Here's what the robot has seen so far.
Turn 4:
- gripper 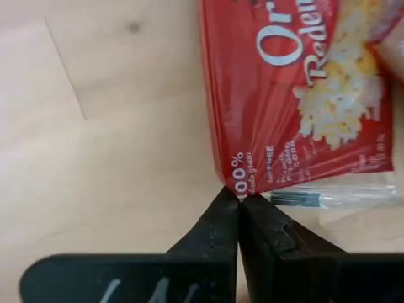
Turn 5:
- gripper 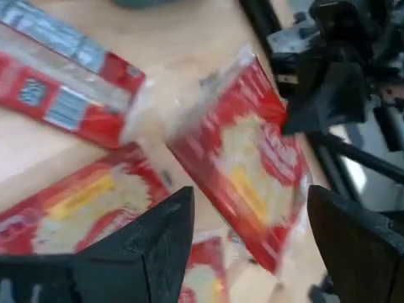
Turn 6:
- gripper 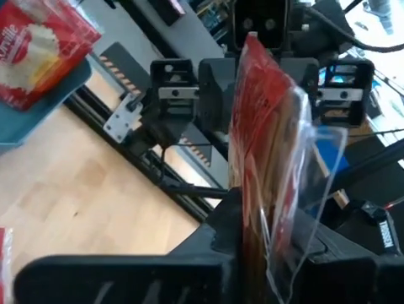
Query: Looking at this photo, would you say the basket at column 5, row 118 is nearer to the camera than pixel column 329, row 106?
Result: no
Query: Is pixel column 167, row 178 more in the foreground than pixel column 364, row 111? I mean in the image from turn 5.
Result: no
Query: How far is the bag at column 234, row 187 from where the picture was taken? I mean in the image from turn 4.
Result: around 4 inches
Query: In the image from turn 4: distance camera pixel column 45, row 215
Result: around 5 inches
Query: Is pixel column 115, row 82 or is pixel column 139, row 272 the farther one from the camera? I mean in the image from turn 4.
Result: pixel column 115, row 82
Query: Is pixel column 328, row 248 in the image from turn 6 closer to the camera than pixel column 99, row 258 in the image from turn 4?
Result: no
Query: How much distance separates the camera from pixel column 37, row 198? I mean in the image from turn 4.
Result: around 5 inches
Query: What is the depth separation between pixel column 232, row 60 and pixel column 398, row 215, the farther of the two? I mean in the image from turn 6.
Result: around 71 inches
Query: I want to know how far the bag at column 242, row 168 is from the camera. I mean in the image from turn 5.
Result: around 8 inches
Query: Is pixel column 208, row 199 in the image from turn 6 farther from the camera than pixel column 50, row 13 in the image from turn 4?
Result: yes
